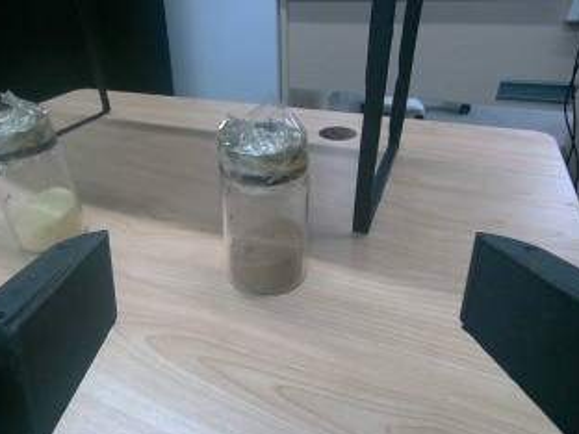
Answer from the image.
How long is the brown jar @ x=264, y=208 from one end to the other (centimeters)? 13.7
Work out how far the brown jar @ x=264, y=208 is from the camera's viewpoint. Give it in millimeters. 267
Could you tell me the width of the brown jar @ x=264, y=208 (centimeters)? 5.9
